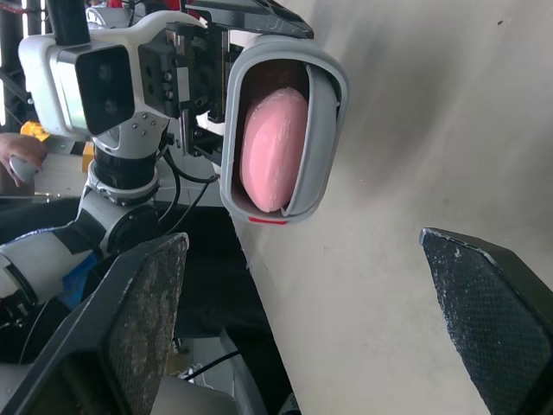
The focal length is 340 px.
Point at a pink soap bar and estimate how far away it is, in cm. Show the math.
Location: (275, 127)
Edge pixels: (263, 210), (281, 89)
Size in the image = √((281 − 263)² + (210 − 89)²) = 122 px
Physical size ≈ 4.4 cm
Depth = focal length × physical size / size in the image = 340 × 4.4 / 122 = 12.3 cm
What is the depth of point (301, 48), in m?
0.108
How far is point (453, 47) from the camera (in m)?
0.145
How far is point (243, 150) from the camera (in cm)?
12.9
